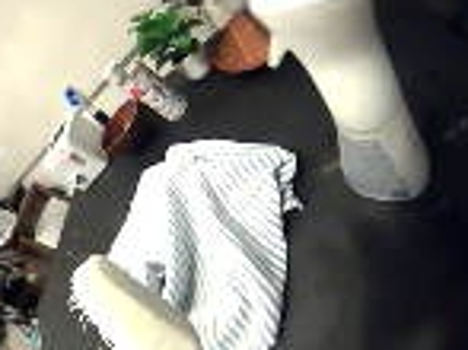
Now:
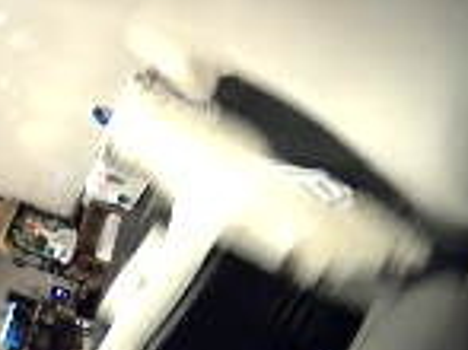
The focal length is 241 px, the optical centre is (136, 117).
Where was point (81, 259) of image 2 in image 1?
[20, 241]
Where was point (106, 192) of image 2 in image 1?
[63, 171]
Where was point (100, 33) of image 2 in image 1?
[84, 18]
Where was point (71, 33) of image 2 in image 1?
[56, 12]
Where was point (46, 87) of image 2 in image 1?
[14, 60]
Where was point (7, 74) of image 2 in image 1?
out of view
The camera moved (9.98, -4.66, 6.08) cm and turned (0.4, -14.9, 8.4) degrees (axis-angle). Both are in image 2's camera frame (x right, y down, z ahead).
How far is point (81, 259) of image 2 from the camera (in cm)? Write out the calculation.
Same point in image 1: (20, 241)
Lens distortion: too large to triangulate
Estimated depth ≈ 136.3 cm
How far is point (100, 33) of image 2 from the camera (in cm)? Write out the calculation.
Same point in image 1: (84, 18)
Lens distortion: too large to triangulate
Estimated depth ≈ 76.4 cm
